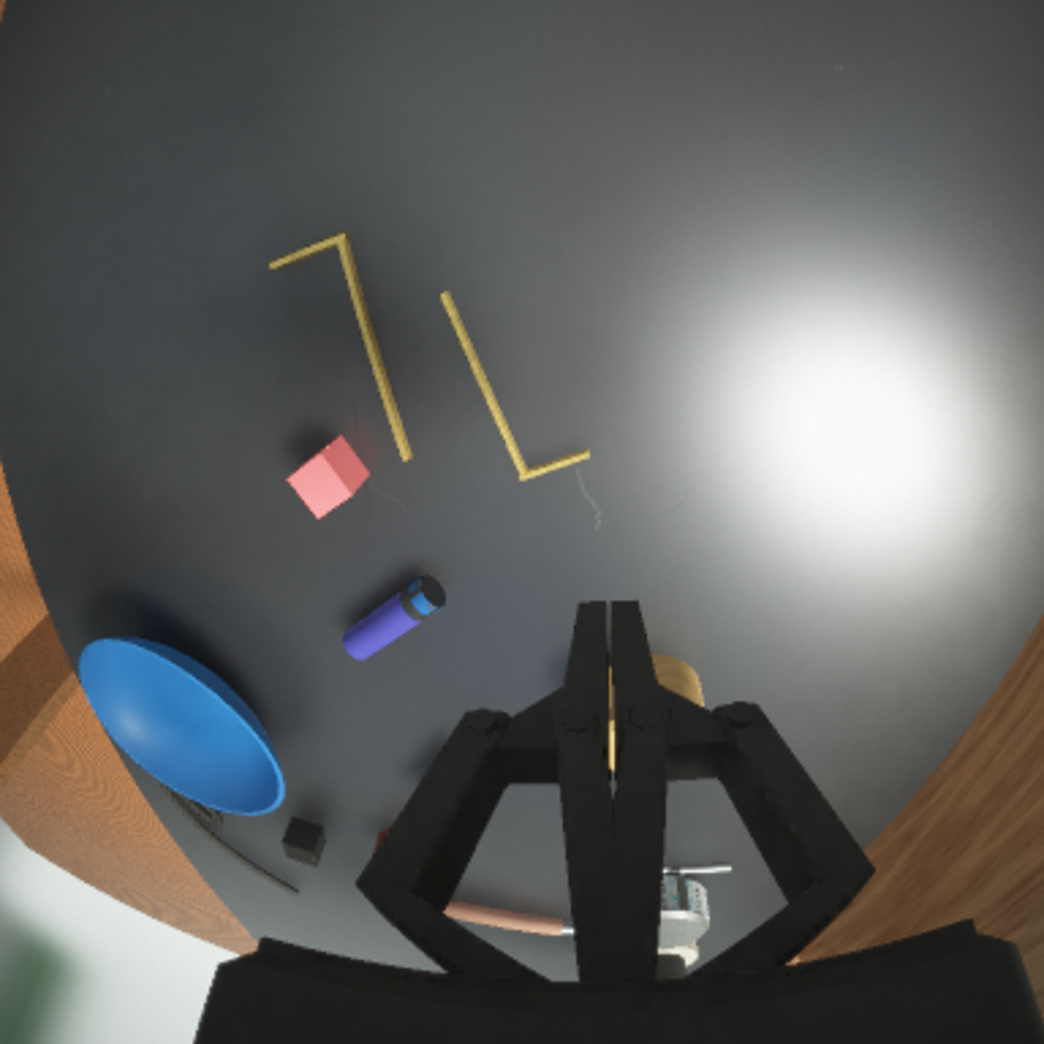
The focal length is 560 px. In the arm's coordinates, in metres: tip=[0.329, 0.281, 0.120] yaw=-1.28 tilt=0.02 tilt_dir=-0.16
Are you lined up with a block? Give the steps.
Block: at (303, 841)
Going straight down, the gripper lands at: (602, 465)
Offset right in the image ≈ -0.203 m
Offset up in the image ≈ -0.244 m
Image right, in the arm's axes = (cos(yaw), sin(yaw)) = (cos(-1.28), sin(-1.28)) = (0.287, -0.958)
Image up, in the arm's axes = (-sin(yaw), cos(yaw)) = (0.958, 0.287)
Move = offset right · image right + offset up · image up = -0.203 · (0.287, -0.958) + (-0.244) · (0.958, 0.287) = (-0.292, 0.124) m
Target = tip + move = (0.329, 0.281) + (-0.292, 0.124) = (0.037, 0.405) m
Distance to move = √((-0.292)² + 0.124²) = 0.317 m
Lined up (within 0.02 m)? 0.317 ≥ 0.02, so no
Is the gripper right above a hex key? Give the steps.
Hex key: at (493, 403)
Going straight down, the gripper lands at: (602, 465)
Offset right in the image ≈ -0.034 m
Offset up in the image ≈ 0.025 m
Image right, in the arm's axes = (cos(yaw), sin(yaw)) = (cos(-1.28), sin(-1.28)) = (0.287, -0.958)
Image up, in the arm's axes = (-sin(yaw), cos(yaw)) = (0.958, 0.287)
Move = offset right · image right + offset up · image up = -0.034 · (0.287, -0.958) + 0.025 · (0.958, 0.287) = (0.014, 0.040) m
Target = tip + move = (0.329, 0.281) + (0.014, 0.040) = (0.343, 0.321) m
Distance to move = √(0.014² + 0.040²) = 0.042 m
Lined up (within 0.02 m)? 0.042 ≥ 0.02, so no
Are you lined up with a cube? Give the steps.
Cube: at (330, 477)
Going straight down, the gripper lands at: (602, 465)
Offset right in the image ≈ -0.090 m
Offset up in the image ≈ 0.008 m, ignoring height (the point only appears below the landing spot because of the viewpoint)
Image right, in the arm's axes = (cos(yaw), sin(yaw)) = (cos(-1.28), sin(-1.28)) = (0.287, -0.958)
Image up, in the arm's axes = (-sin(yaw), cos(yaw)) = (0.958, 0.287)
Move = offset right · image right + offset up · image up = -0.090 · (0.287, -0.958) + 0.008 · (0.958, 0.287) = (-0.018, 0.089) m
Target = tip + move = (0.329, 0.281) + (-0.018, 0.089) = (0.311, 0.370) m
Distance to move = √((-0.018)² + 0.089²) = 0.091 m
Lined up (within 0.02 m)? 0.091 ≥ 0.02, so no
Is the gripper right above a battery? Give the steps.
Battery: at (395, 618)
Going straight down, the gripper lands at: (602, 465)
Offset right in the image ≈ -0.081 m
Offset up in the image ≈ -0.053 m
Image right, in the arm's axes = (cos(yaw), sin(yaw)) = (cos(-1.28), sin(-1.28)) = (0.287, -0.958)
Image up, in the arm's axes = (-sin(yaw), cos(yaw)) = (0.958, 0.287)
Move = offset right · image right + offset up · image up = -0.081 · (0.287, -0.958) + (-0.053) · (0.958, 0.287) = (-0.074, 0.062) m
Target = tip + move = (0.329, 0.281) + (-0.074, 0.062) = (0.255, 0.343) m
Distance to move = √((-0.074)² + 0.062²) = 0.097 m
Lined up (within 0.02 m)? 0.097 ≥ 0.02, so no
